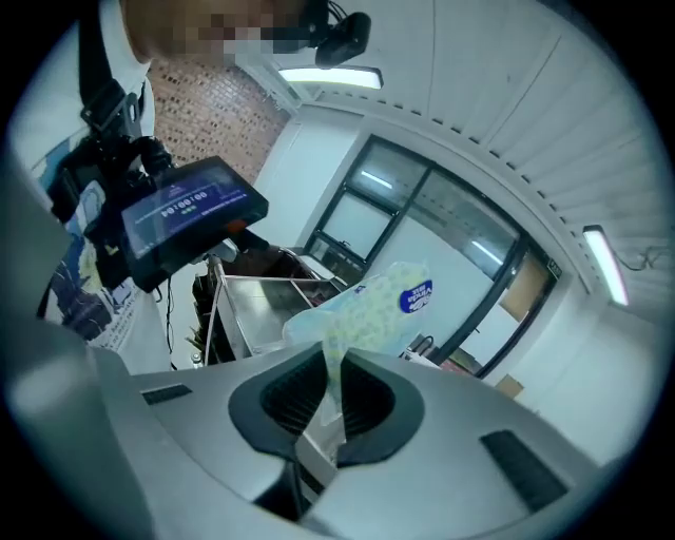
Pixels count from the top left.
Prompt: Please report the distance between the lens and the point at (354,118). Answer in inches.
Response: 70.4 in

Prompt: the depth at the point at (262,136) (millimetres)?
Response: 2095 mm

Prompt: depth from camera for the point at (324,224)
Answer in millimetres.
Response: 2476 mm

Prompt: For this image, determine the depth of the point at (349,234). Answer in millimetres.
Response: 2352 mm

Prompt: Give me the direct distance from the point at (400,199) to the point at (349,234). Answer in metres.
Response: 0.879 m

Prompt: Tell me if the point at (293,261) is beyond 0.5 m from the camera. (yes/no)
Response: Yes

